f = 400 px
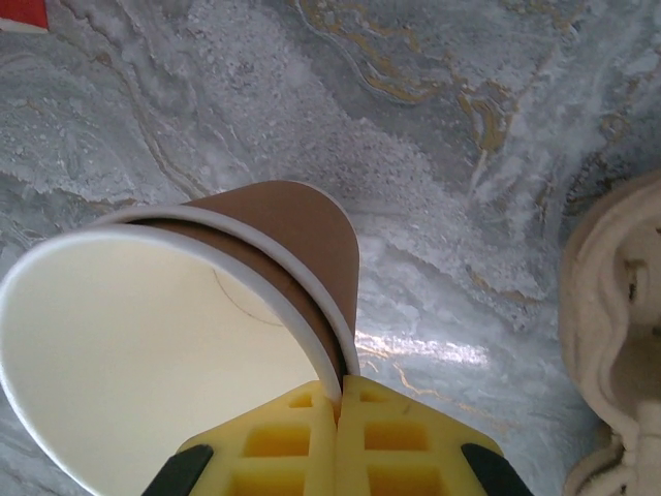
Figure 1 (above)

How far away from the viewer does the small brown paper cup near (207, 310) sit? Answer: 0.15m
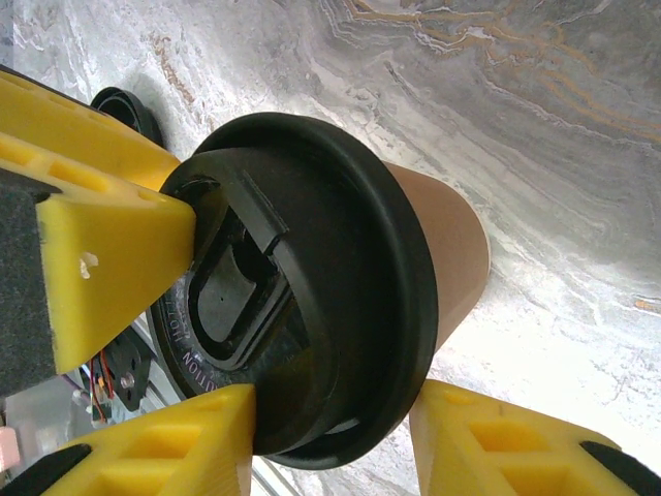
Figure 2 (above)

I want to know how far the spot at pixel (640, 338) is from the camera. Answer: 0.13m
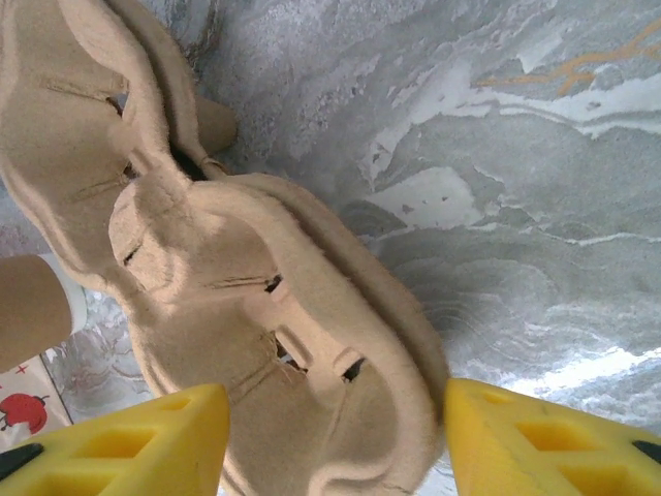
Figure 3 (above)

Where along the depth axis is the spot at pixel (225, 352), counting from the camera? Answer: 0.16m
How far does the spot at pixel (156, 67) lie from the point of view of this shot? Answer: 0.11m
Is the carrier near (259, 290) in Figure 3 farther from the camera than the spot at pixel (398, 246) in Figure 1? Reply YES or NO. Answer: NO
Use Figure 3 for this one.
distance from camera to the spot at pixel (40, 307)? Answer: 0.26m
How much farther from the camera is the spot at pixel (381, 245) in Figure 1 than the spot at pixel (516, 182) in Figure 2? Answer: 0.06m
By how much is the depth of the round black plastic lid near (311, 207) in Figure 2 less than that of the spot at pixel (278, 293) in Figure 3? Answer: 0.09m
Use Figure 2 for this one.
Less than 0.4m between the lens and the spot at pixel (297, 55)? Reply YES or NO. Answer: YES
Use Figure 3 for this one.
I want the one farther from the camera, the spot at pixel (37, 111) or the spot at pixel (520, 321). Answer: the spot at pixel (37, 111)
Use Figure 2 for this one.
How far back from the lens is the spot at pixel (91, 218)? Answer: 0.07m
